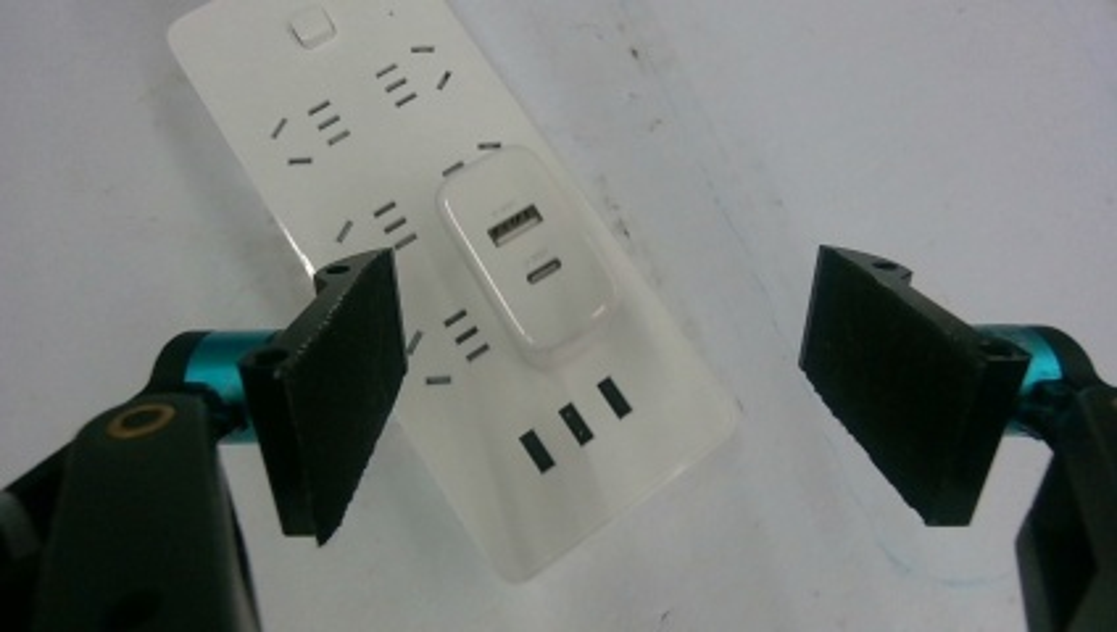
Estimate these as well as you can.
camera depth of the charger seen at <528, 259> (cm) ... 18
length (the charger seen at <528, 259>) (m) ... 0.06
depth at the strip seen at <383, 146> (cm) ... 19
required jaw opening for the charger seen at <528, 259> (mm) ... 37
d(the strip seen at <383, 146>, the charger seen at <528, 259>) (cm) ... 6
